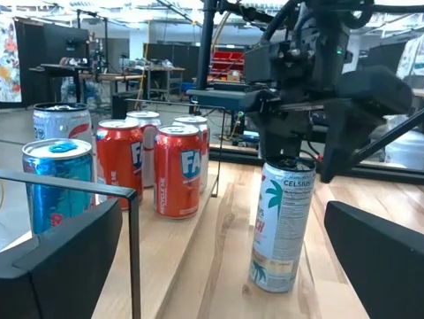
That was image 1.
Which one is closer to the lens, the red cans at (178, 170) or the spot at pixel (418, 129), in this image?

The red cans at (178, 170).

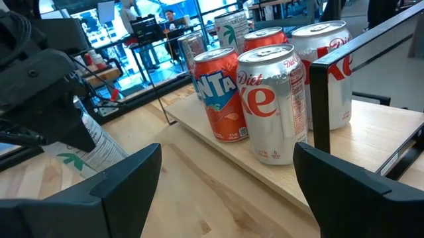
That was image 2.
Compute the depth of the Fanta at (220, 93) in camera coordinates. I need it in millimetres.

Around 274 millimetres.

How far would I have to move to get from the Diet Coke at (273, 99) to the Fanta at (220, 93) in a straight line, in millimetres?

Around 85 millimetres.

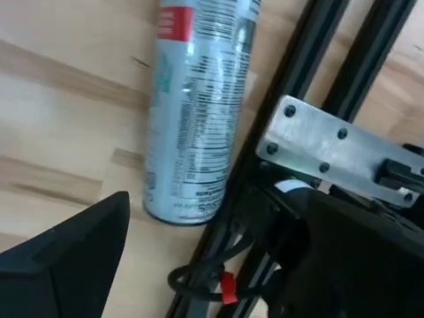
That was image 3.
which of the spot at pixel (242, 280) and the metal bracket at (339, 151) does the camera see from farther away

The spot at pixel (242, 280).

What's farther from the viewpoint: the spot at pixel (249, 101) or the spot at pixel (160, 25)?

The spot at pixel (249, 101).

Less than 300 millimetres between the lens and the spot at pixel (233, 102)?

Yep.

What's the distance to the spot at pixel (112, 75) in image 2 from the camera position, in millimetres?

Around 1637 millimetres.

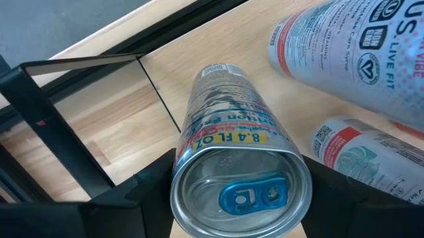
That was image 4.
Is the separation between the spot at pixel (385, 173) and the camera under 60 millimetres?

Nope.

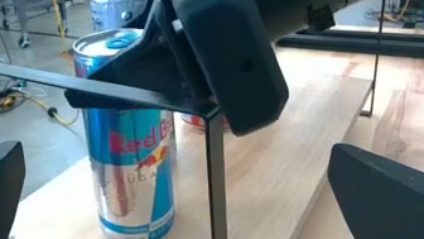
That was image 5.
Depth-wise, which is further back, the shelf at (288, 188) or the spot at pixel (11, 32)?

The spot at pixel (11, 32).

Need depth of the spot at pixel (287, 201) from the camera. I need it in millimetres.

Around 309 millimetres.

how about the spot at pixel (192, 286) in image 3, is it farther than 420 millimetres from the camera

Nope.

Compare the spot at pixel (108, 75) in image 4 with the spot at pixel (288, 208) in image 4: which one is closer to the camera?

The spot at pixel (288, 208) in image 4.

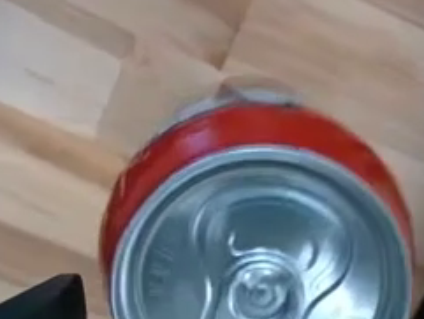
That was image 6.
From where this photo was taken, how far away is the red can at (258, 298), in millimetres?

Around 100 millimetres.

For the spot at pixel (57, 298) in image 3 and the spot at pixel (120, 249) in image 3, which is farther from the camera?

The spot at pixel (120, 249) in image 3.

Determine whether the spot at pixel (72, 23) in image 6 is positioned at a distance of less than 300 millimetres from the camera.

Yep.

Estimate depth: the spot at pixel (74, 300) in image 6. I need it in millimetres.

Around 103 millimetres.

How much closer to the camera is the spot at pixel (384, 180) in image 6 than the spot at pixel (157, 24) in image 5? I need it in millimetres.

93 millimetres.

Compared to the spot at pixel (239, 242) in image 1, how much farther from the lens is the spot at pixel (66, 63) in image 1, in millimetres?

Around 3955 millimetres.

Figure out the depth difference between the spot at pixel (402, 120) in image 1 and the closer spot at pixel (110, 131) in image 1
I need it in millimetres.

Around 418 millimetres.

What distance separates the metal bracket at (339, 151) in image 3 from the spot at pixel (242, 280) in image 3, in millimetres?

Around 153 millimetres.

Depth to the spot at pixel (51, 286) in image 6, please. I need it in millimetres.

Around 99 millimetres.

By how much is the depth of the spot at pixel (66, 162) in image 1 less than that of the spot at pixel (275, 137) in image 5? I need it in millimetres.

173 millimetres.

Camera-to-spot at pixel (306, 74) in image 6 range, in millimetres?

Around 213 millimetres.

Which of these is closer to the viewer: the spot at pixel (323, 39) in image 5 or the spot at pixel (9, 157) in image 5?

The spot at pixel (9, 157) in image 5.

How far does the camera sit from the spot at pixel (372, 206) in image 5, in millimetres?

Around 99 millimetres.

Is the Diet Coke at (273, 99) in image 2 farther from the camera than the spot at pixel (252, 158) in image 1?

Nope.

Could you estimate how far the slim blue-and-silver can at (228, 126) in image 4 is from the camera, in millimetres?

Around 81 millimetres.

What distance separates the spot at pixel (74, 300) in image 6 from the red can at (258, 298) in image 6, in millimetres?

Around 33 millimetres.

